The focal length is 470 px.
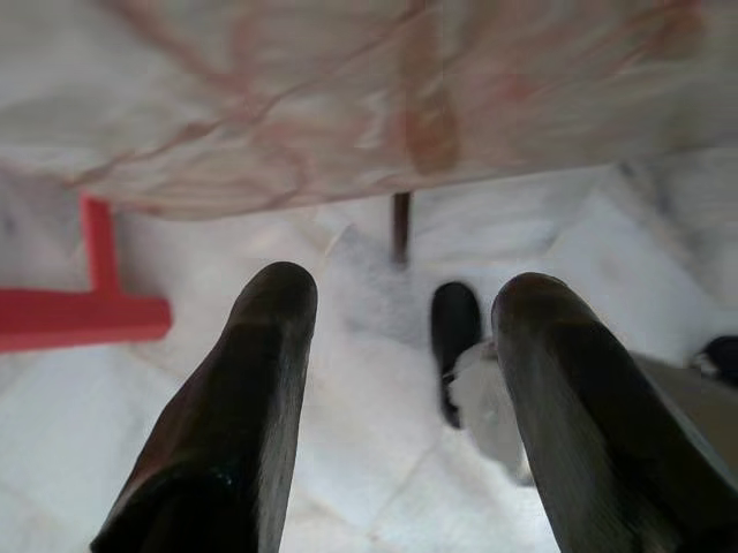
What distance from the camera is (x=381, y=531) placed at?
66.0 cm

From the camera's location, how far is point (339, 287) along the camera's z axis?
666mm

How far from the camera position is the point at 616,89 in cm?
22.0

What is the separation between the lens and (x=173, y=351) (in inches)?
27.31

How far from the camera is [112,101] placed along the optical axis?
177 millimetres

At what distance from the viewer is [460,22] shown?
15.3 centimetres

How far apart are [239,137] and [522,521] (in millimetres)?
639

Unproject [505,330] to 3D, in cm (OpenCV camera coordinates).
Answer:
(2.9, 1.1, 9.9)

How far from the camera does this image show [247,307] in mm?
86

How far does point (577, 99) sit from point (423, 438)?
20.84 inches

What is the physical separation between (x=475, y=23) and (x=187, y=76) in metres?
0.10

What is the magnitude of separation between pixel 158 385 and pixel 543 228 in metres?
0.60

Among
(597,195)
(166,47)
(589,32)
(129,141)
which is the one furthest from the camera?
(597,195)

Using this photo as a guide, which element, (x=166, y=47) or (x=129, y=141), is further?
(x=129, y=141)

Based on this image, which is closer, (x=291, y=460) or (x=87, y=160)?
(x=291, y=460)

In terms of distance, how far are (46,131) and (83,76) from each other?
0.06 m

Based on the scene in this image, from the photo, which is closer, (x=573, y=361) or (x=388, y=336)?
(x=573, y=361)

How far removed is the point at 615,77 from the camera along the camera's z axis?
0.21 metres

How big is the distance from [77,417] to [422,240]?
59.0 cm

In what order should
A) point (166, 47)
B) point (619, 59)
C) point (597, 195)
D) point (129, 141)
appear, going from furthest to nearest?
point (597, 195) → point (129, 141) → point (619, 59) → point (166, 47)

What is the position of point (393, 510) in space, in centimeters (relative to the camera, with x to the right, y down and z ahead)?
(3.2, 33.3, 65.8)

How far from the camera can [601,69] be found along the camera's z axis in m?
0.20

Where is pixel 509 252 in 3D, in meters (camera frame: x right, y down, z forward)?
(0.190, -0.032, 0.641)
